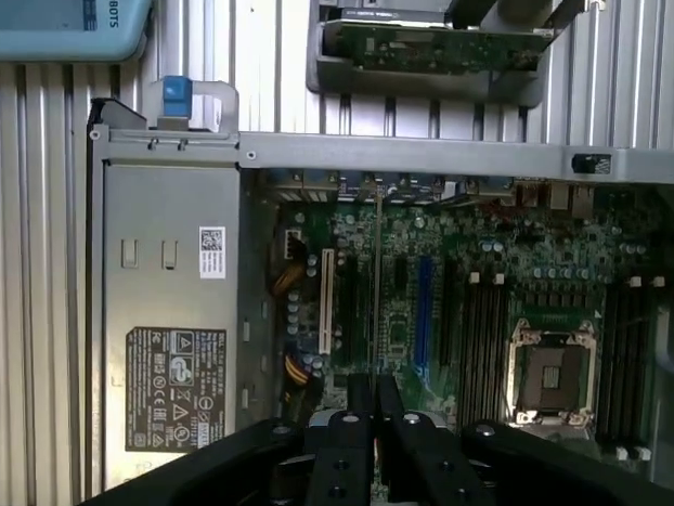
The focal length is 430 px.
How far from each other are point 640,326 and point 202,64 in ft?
1.442

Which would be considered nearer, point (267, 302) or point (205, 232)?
point (205, 232)

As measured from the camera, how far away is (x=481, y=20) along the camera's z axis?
301mm

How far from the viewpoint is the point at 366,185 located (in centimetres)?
24.4

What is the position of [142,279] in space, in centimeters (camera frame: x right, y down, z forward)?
(-9.6, 1.3, 20.9)

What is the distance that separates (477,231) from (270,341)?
0.629 feet

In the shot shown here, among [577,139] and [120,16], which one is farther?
[577,139]

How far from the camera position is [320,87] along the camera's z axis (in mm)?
367

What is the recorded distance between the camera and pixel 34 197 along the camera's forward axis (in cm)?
36.8

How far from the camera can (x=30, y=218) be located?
0.368m

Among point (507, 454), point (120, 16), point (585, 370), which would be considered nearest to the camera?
point (507, 454)

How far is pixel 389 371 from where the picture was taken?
0.358m

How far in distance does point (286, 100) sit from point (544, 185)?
224 mm

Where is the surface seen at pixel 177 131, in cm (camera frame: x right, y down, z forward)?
(-7.7, -5.9, 20.6)

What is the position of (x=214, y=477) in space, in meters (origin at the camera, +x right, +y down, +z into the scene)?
(-0.024, 0.044, 0.083)

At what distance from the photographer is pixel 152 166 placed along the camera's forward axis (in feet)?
0.676

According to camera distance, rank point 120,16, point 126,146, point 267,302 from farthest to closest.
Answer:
point 120,16
point 267,302
point 126,146

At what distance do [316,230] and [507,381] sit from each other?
0.207 meters

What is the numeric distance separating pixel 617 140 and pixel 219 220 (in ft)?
1.185

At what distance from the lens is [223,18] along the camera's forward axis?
36.8 centimetres

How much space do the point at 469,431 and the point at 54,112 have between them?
0.417m

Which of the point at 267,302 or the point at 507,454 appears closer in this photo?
the point at 507,454

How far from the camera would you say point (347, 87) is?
1.197ft
